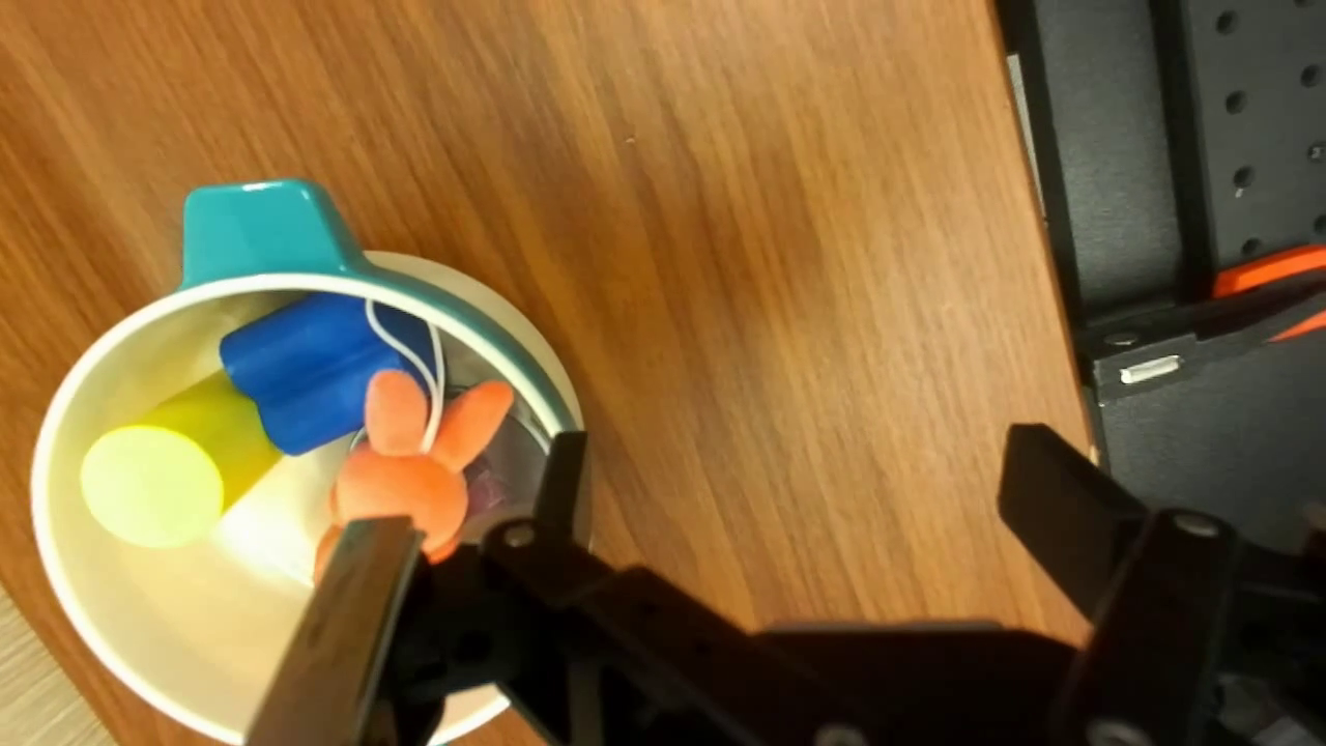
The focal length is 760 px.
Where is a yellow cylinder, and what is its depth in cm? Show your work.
Position in the image: (154, 487)
Endpoints: (148, 413), (211, 527)
Apparent size = sqrt((211 - 148)**2 + (527 - 413)**2) = 130 px
Physical size ~ 2.9 cm
Depth = focal length * physical size / apparent size = 760 * 2.9 / 130 = 17.0 cm
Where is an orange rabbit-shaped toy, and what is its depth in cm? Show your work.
Position in the image: (404, 492)
Endpoints: (347, 459), (467, 503)
Apparent size = sqrt((467 - 347)**2 + (503 - 459)**2) = 128 px
Physical size ~ 3.2 cm
Depth = focal length * physical size / apparent size = 760 * 3.2 / 128 = 19.0 cm
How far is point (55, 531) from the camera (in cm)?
17.3
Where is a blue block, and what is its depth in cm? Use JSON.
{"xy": [321, 373], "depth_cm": 18.5}
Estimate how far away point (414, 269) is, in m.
0.213
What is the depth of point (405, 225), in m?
0.217
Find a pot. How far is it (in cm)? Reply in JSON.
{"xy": [186, 632], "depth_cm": 20.2}
